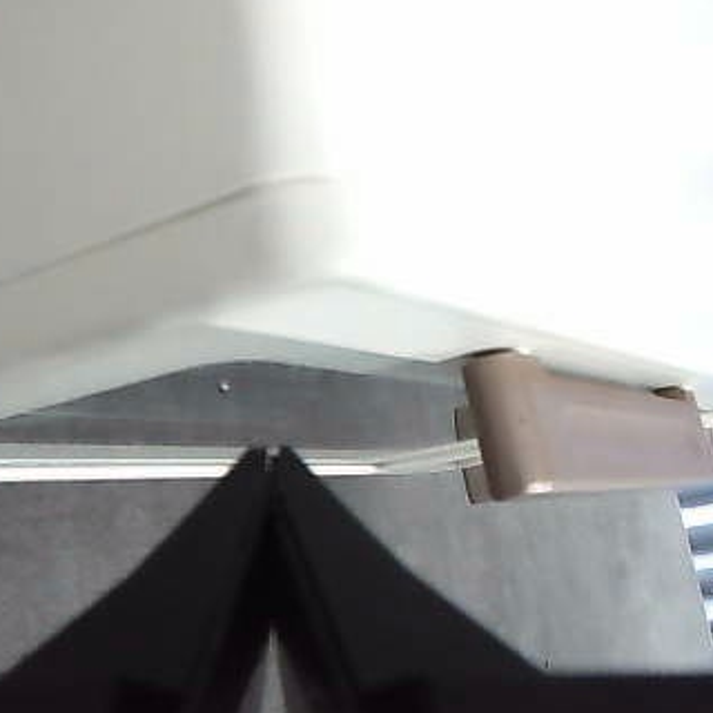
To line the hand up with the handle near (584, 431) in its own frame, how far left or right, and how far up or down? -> It's 0.064 meters to the right and 0.032 meters down.
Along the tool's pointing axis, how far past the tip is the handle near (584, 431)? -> 0.081 meters along the approach axis.
